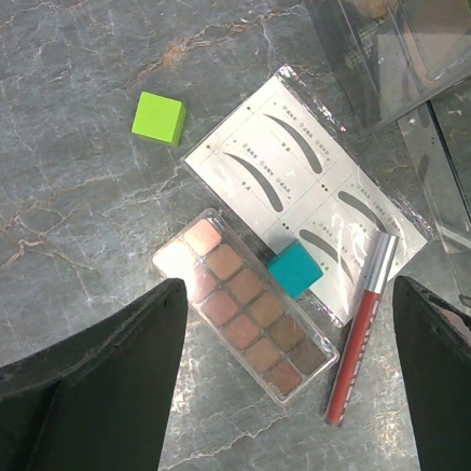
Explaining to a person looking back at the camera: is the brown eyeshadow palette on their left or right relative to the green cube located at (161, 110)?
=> Left.
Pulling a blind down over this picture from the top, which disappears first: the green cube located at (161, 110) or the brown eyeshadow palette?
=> The green cube.
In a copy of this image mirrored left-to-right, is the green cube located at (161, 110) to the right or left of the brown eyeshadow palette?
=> Right.
